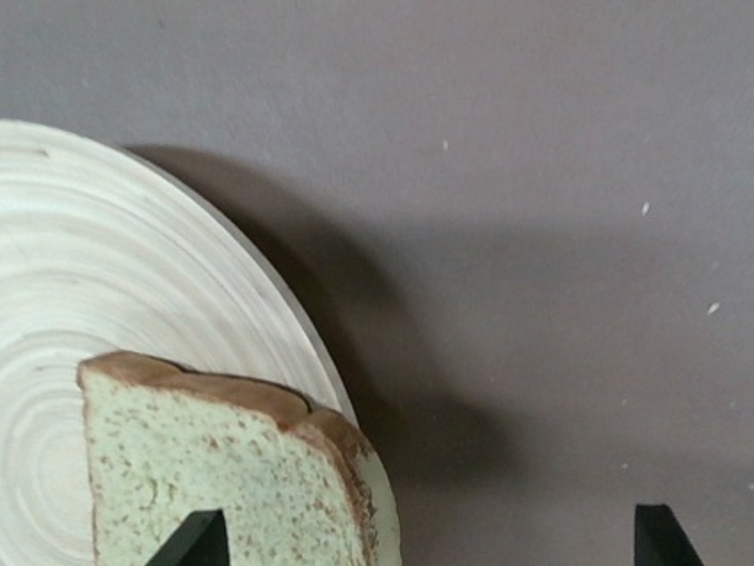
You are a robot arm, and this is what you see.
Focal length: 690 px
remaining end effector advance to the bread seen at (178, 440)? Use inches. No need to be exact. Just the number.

3

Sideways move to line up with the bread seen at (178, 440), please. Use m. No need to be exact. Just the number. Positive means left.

0.10

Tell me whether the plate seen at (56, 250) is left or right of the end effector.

left

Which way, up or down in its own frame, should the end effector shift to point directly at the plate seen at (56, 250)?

up

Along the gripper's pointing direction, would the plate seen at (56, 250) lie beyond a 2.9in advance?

Yep.

